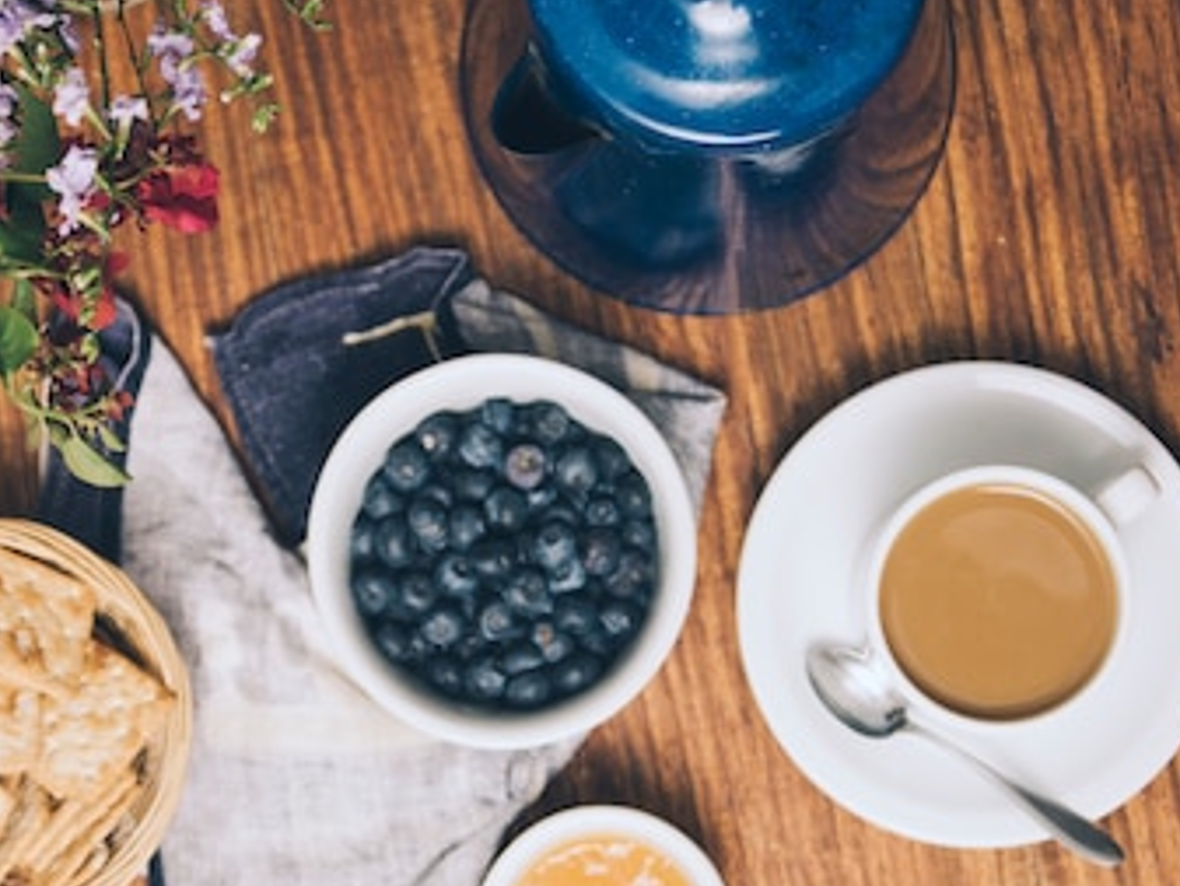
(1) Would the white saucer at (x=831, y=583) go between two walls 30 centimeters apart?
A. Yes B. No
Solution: A
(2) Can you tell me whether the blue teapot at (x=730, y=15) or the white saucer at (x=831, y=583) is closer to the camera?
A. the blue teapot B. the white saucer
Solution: A
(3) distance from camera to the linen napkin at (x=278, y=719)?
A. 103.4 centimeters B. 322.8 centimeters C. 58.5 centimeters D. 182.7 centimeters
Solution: A
